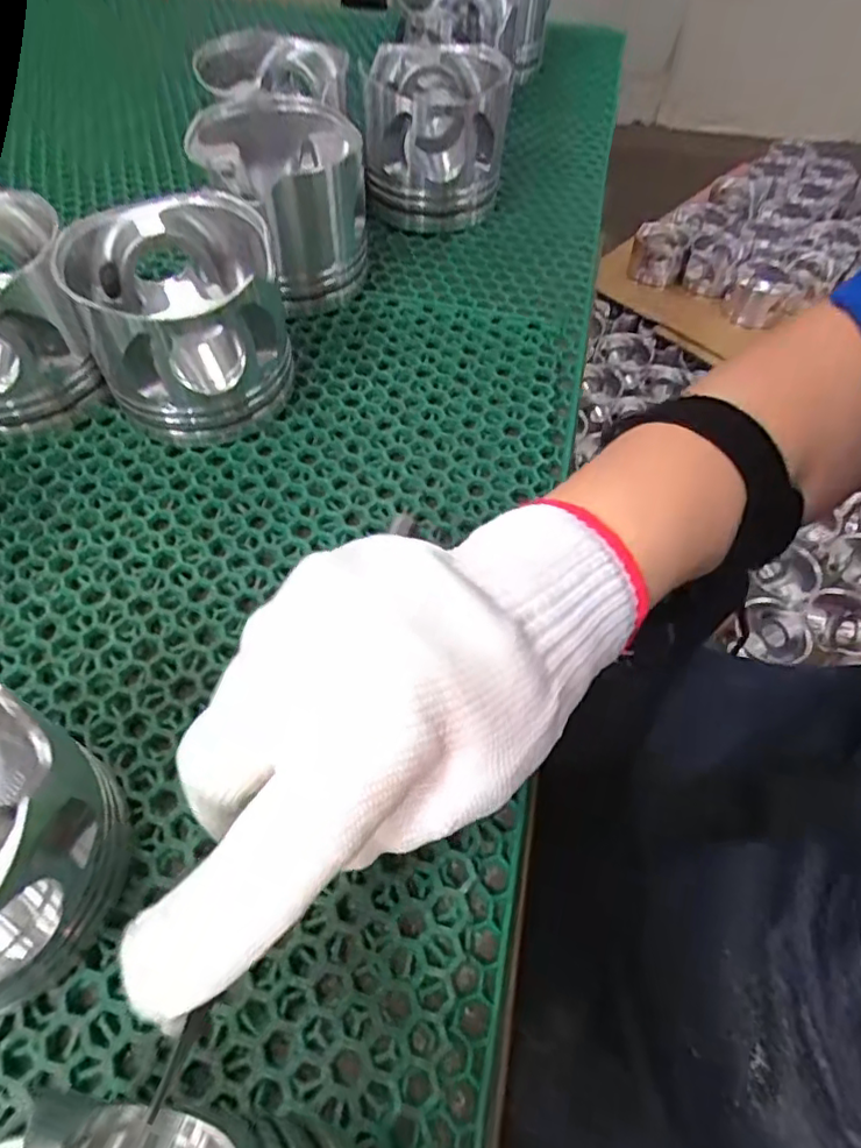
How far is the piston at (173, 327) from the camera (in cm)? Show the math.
Edge pixels: (149, 199), (206, 444)
Physical size ≈ 11.7 cm
Size in pixels = √((206 − 149)² + (444 − 199)²) = 252 px
Focal length ≈ 670 px
Distance from the camera = focal length × physical size / size in pixels = 670 × 11.7 / 252 = 31.1 cm
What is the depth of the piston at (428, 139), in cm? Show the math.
Edge pixels: (436, 44), (436, 233)
Physical size ≈ 11.6 cm
Size in pixels = 233 − 44 = 189 px
Distance from the camera = focal length × physical size / size in pixels = 670 × 11.6 / 189 = 41.1 cm
